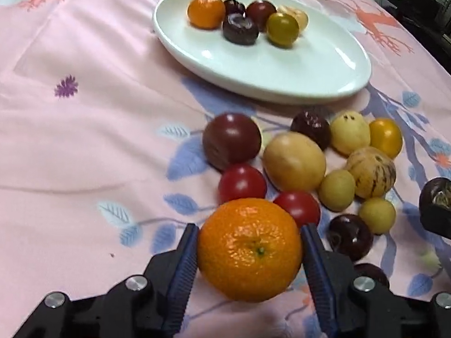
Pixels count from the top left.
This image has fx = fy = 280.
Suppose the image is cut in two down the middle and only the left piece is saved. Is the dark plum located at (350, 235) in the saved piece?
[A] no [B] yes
A
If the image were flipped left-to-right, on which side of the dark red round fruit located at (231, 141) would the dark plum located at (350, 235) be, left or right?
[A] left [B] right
A
